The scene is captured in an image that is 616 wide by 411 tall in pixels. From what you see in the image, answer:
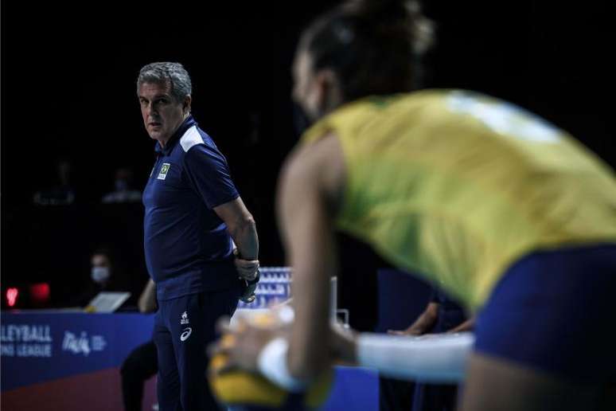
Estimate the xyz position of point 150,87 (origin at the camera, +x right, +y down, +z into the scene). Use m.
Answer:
(-0.68, -0.51, 7.48)

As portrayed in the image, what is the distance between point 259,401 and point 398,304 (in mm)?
9297

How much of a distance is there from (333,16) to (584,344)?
796 millimetres

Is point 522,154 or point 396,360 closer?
point 522,154

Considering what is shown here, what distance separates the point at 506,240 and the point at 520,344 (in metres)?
0.17

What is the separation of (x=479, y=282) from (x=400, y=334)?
7.73 metres

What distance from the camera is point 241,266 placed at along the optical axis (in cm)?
724

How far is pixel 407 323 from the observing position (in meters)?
12.2

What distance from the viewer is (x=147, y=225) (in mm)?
7340

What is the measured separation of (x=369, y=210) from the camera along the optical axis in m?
2.88

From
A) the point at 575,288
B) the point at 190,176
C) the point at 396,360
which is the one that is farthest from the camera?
the point at 190,176

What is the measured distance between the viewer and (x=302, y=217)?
284 cm

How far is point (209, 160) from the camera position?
23.3 feet

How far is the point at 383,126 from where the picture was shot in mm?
2877

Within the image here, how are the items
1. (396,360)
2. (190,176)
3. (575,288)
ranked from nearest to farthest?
(575,288)
(396,360)
(190,176)

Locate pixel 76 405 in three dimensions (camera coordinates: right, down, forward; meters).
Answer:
(-1.60, 1.37, 11.97)

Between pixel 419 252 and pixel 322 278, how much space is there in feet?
0.66

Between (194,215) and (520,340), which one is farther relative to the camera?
(194,215)

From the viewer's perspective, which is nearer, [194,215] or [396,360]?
[396,360]

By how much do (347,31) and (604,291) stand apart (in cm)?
70

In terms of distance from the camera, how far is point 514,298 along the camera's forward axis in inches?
105

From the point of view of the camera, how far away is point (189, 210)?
7.15 meters

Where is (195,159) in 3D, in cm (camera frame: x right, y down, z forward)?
(-46, -19, 708)
